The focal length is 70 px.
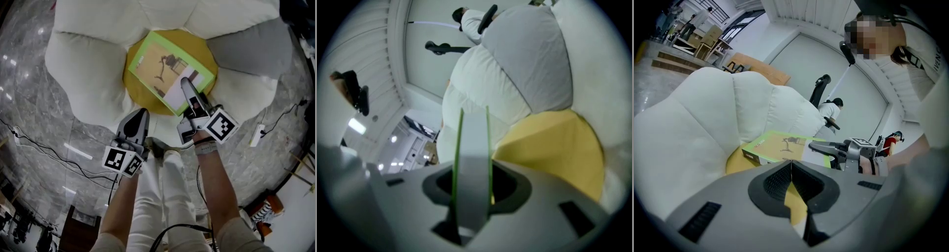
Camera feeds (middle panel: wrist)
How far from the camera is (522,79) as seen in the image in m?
0.149

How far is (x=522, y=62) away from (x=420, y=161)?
13.046 ft

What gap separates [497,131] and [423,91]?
2.364 metres

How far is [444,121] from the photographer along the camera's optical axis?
38.3 cm

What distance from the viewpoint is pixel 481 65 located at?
0.194m

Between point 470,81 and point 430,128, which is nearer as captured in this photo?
point 470,81

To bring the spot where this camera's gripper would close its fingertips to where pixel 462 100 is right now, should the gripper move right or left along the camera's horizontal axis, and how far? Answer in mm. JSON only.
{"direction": "left", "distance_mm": 52}

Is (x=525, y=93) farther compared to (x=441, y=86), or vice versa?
(x=441, y=86)

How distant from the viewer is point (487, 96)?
0.765 ft

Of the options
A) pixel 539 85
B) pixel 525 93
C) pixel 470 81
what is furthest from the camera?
pixel 470 81

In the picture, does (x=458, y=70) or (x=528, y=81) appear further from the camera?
(x=458, y=70)

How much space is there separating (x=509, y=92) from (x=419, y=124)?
5.428 m

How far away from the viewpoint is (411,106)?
88.65 inches

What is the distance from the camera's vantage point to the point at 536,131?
0.544 feet

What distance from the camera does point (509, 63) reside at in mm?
148

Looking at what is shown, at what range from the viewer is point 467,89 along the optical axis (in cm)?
26.0

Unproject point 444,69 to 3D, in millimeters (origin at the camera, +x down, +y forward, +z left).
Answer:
(-1114, 1244, 668)

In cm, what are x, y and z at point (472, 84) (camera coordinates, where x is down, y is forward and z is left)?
(-13.6, 23.9, 1.6)

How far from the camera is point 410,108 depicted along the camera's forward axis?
2316mm

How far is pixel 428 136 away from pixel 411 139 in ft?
6.330

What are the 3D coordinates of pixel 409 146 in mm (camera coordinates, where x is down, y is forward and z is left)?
(2046, 5171, 6124)

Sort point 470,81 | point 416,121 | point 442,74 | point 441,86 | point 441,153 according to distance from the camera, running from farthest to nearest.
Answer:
point 416,121 > point 441,86 > point 442,74 > point 441,153 > point 470,81

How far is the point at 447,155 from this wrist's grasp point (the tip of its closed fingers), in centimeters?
28.4

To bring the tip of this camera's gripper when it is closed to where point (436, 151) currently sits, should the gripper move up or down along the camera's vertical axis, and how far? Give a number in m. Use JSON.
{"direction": "down", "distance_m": 1.073}

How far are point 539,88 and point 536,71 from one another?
4.1cm

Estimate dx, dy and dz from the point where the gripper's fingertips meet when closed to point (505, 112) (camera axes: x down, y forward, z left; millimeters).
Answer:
(-90, 134, -105)

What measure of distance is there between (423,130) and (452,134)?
5.961m
